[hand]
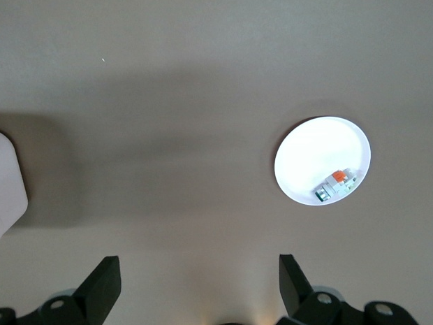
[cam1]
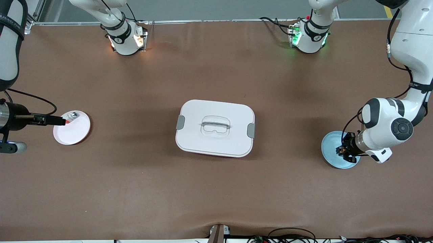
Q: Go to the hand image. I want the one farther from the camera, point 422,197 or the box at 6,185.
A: Point 422,197.
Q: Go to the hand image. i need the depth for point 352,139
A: Approx. 51.8 cm.
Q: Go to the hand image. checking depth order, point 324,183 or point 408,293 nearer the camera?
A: Point 324,183.
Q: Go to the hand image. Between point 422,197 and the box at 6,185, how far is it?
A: Approx. 82.8 cm.
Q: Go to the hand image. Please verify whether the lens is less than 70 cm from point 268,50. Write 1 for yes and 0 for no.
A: 1
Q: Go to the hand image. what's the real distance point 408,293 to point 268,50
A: Approx. 69.1 cm.
